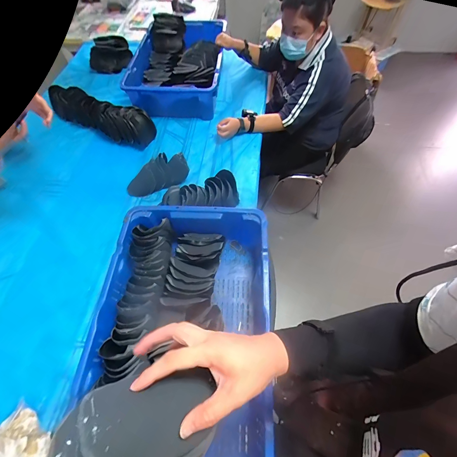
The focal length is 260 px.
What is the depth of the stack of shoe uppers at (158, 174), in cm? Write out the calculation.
Edges: (127, 187), (188, 166)
Physical size ≈ 26.1 cm
Size in pixels = √((188 − 127)² + (187 − 166)²) = 65 px
Depth = focal length × physical size ÷ size in pixels = 260 × 26.1 ÷ 65 = 104.4 cm
